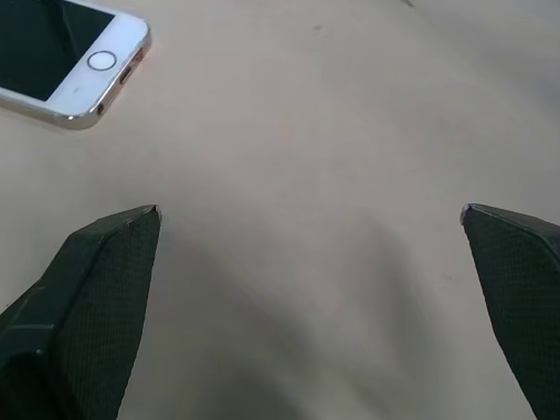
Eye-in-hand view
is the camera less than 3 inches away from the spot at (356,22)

no

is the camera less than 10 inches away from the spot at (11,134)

yes

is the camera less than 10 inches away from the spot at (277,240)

yes

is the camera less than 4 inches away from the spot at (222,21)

no

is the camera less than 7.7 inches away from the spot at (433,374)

yes

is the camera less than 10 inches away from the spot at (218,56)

yes

